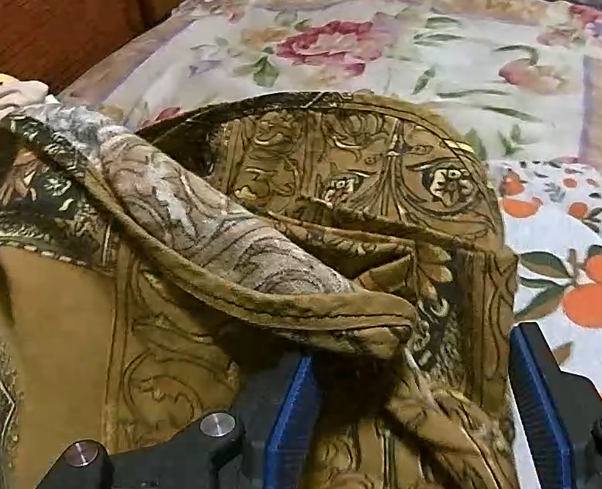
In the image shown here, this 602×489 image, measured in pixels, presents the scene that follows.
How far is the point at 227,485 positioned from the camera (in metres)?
0.080

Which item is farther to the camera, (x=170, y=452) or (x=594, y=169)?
(x=594, y=169)

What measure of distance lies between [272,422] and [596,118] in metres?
0.800

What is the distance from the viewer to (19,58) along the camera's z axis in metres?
0.883

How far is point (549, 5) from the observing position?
3.232ft

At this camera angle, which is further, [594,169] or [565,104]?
[565,104]

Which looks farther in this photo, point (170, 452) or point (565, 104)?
point (565, 104)

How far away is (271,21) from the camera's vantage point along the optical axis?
1.133 m

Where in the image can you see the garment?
(344, 227)

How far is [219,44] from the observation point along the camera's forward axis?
1.076 metres

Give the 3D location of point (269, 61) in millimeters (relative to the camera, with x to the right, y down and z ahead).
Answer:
(-79, -380, 978)

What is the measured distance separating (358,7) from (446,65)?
0.381 m

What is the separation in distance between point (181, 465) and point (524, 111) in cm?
79.7

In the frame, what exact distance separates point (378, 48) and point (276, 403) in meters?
0.969

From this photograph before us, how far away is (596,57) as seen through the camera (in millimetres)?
803

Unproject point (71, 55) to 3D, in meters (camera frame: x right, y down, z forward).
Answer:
(-0.581, -0.432, 1.022)

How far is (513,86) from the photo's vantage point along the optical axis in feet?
2.546

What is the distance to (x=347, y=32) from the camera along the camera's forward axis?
102.5 centimetres
